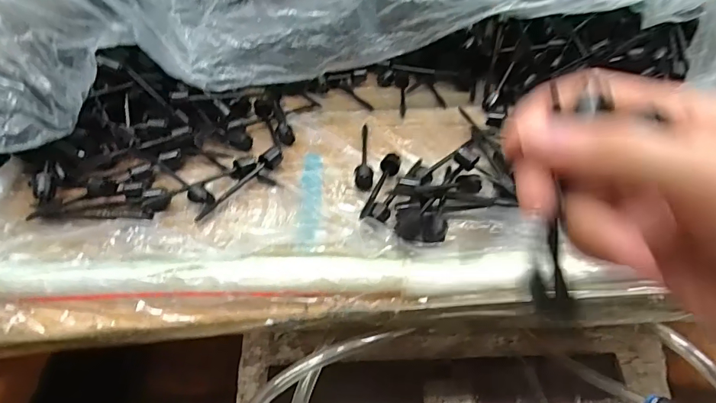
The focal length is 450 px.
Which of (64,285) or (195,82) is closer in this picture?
(64,285)

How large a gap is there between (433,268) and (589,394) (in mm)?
163

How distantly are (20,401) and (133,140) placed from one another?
223 millimetres

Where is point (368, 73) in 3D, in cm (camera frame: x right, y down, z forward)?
(1.1, -13.7, 48.5)

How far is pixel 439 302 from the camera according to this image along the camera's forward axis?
0.255 m

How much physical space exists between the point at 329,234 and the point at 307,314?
0.050 metres

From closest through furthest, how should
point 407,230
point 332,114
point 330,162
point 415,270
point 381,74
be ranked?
point 415,270, point 407,230, point 330,162, point 332,114, point 381,74

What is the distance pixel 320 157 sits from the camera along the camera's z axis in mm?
374

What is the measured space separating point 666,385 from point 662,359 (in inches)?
0.69

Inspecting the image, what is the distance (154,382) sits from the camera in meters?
0.393

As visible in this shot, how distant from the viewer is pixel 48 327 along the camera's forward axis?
25.8 cm

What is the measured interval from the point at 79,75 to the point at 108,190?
0.292ft

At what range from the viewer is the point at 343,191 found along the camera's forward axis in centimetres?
34.2

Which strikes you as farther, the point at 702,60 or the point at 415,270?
the point at 702,60

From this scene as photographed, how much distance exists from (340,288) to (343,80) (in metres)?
0.284

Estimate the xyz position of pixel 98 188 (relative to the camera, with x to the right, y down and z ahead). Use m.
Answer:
(-0.182, -0.009, 0.317)

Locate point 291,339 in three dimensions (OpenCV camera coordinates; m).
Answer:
(-0.051, 0.106, 0.348)

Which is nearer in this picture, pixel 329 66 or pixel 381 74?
pixel 329 66

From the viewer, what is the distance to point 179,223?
312mm

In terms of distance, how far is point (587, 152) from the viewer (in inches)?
5.92

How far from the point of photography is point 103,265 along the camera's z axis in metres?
0.266

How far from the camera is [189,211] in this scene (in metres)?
0.327

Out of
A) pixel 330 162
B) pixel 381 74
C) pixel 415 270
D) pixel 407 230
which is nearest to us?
pixel 415 270
